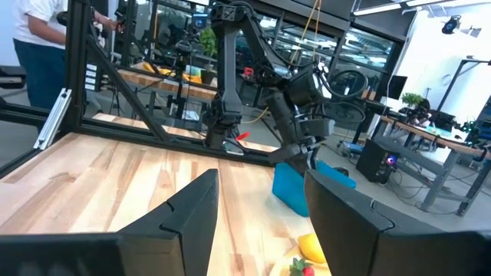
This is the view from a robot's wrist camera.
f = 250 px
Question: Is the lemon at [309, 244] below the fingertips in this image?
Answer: Yes.

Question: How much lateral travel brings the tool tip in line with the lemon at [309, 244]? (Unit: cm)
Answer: 9.6 centimetres to the right.

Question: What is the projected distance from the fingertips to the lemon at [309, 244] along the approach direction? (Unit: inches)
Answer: 8.8 inches.

